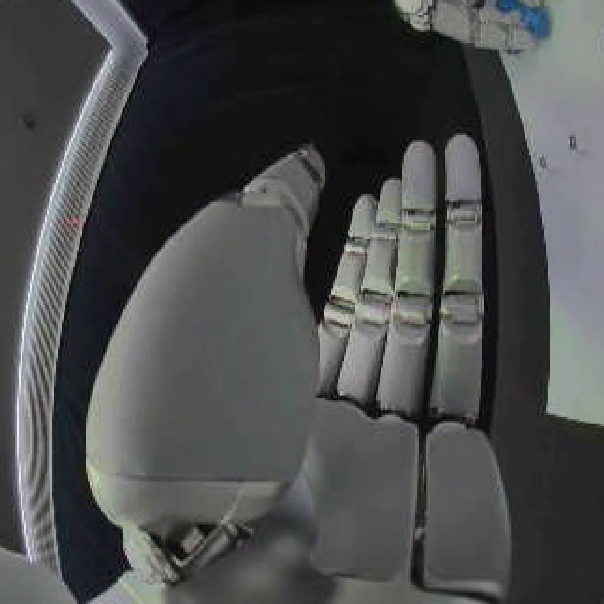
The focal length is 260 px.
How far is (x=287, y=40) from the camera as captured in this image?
0.687 meters

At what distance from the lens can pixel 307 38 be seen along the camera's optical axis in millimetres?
661

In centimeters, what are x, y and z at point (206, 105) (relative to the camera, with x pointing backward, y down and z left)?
(-75.5, -56.3, 34.5)

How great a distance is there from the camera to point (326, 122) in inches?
23.83

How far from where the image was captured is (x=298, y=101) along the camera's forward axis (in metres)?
0.641

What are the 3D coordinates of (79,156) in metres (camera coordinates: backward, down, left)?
(-0.812, -0.508, 1.055)

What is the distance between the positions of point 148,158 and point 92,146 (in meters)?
0.435

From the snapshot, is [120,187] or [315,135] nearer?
[315,135]

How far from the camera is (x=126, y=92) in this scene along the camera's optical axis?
3.099 ft

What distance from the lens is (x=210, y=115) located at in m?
0.744

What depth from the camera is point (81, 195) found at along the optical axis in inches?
33.78

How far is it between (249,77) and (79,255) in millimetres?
995

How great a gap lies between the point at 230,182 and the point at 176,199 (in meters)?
0.210

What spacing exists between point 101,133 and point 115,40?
0.454 metres

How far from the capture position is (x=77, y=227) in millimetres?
868

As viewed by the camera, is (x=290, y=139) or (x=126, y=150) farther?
(x=126, y=150)

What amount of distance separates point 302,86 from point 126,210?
2.474 feet

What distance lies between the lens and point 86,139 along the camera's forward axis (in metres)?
0.825

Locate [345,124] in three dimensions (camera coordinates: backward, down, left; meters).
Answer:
(-0.597, -0.374, -0.121)

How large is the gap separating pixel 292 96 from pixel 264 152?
0.562ft
